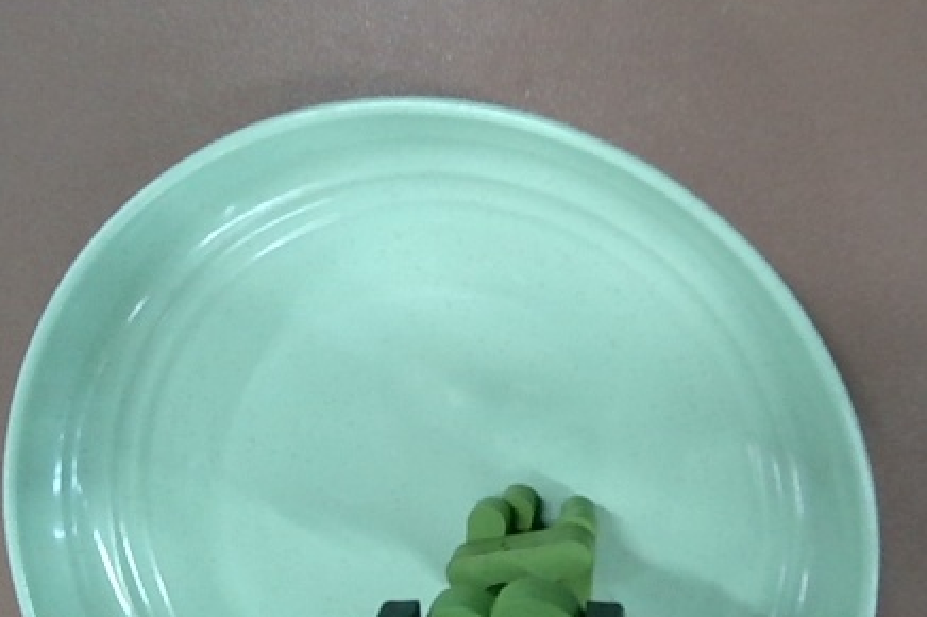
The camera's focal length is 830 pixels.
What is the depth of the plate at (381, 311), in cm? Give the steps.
Actual size: about 18.6 cm
Edge pixels: (11, 420), (853, 415)
Size in pixels = sqrt((853 - 11)^2 + (420 - 415)^2) = 842 px
Depth = focal length * actual size / size in pixels = 830 * 18.6 / 842 = 18.3 cm
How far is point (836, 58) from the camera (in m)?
0.180
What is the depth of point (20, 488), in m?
0.192
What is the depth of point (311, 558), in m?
0.213
